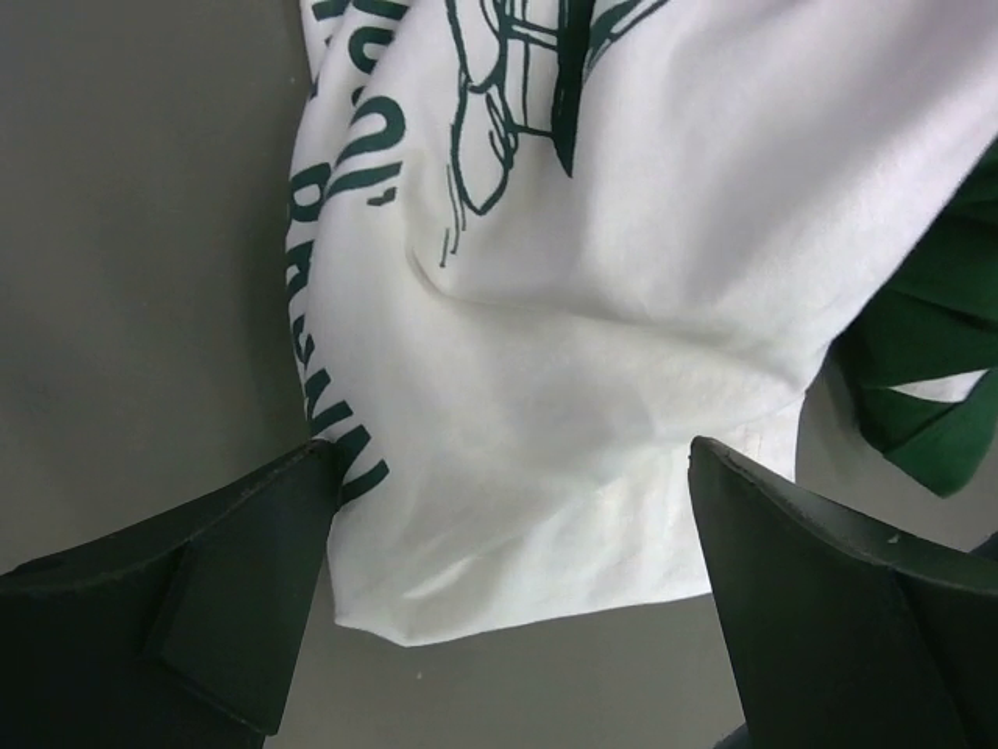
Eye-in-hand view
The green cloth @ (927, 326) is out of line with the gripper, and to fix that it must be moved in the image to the left.
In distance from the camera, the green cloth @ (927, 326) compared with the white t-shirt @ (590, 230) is farther.
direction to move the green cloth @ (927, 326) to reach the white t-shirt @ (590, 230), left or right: left
